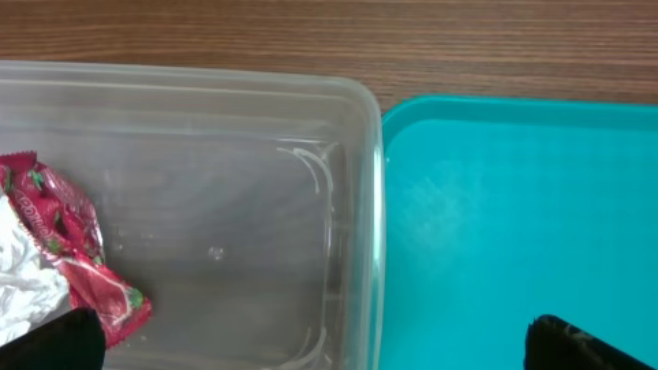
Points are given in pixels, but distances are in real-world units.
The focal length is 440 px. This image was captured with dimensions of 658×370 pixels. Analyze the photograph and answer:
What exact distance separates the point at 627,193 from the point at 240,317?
276 millimetres

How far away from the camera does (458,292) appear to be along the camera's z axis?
0.300m

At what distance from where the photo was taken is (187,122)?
0.308m

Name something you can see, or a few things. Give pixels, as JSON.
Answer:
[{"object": "clear tub", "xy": [343, 190]}]

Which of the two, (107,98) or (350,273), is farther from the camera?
(350,273)

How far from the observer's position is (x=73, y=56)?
324 millimetres

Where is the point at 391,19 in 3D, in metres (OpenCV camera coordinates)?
(0.045, -0.121, 0.323)

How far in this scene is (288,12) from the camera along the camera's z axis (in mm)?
325

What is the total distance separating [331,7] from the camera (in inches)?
12.79

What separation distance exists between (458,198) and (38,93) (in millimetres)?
272

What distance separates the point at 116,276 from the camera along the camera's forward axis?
277 mm

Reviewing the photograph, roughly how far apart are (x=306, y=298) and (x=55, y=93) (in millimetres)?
200

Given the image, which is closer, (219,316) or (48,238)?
(48,238)

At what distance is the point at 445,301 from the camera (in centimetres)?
30.0

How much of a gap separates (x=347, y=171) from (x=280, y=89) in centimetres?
10.3

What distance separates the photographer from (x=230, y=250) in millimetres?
305

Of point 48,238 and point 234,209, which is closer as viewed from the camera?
point 48,238

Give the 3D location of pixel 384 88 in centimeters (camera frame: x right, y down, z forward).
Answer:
(3.9, -6.9, 31.8)
